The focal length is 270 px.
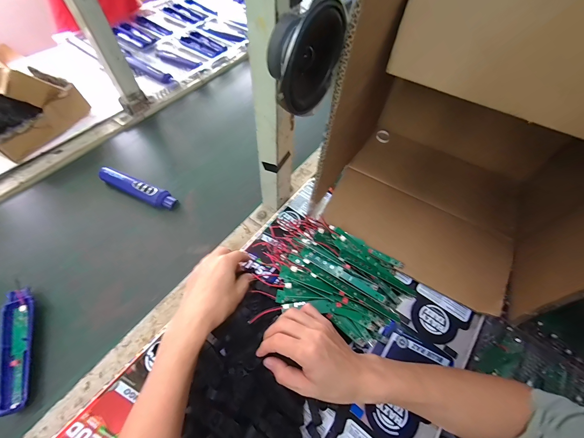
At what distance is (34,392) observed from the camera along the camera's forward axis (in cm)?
36.7

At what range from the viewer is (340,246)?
16.89 inches

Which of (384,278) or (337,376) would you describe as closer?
(337,376)

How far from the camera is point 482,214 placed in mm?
720

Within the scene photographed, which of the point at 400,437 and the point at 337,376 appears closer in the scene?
the point at 337,376

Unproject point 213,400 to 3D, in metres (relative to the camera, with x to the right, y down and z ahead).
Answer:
(-0.093, 0.213, 0.312)

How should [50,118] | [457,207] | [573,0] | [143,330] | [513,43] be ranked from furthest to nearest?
[457,207]
[50,118]
[143,330]
[513,43]
[573,0]

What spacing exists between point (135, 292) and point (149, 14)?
983mm

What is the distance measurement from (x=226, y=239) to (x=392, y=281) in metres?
0.297

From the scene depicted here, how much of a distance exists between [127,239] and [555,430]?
0.646 metres

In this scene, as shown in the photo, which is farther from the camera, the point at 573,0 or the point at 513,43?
the point at 513,43

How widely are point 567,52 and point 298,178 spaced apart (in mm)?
411

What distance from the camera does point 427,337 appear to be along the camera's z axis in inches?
15.79

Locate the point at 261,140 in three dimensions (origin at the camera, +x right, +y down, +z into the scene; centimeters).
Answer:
(-4.5, -11.5, 39.0)

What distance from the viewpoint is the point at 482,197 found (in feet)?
2.216

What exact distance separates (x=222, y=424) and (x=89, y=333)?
278mm

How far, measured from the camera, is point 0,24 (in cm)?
154.3

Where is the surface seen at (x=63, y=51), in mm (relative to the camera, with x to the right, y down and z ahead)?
(-666, -487, 774)

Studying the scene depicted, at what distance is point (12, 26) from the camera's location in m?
1.569

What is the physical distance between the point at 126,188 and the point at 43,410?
36.8 centimetres

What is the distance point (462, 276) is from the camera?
21.63 inches

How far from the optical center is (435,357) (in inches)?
15.25

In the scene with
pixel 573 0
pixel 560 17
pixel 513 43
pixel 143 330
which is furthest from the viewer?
pixel 143 330
